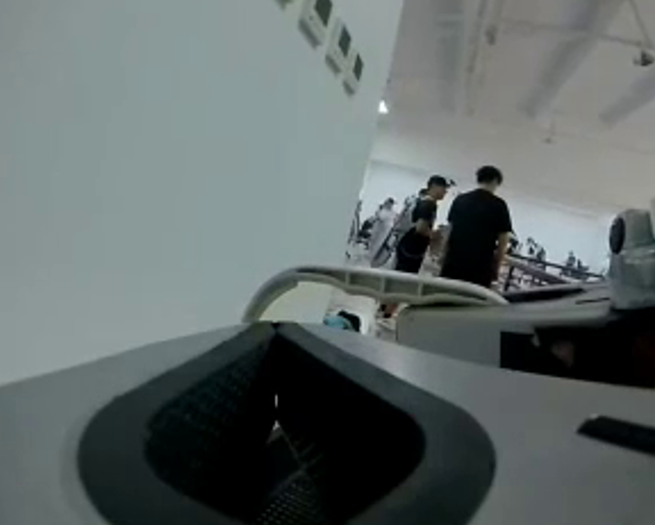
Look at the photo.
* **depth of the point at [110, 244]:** 270 millimeters
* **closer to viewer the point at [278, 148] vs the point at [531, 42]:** The point at [278, 148]
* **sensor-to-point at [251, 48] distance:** 348 millimeters
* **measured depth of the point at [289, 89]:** 473 millimeters
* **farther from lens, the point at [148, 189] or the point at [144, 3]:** The point at [148, 189]
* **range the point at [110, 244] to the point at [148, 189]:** 63 millimeters
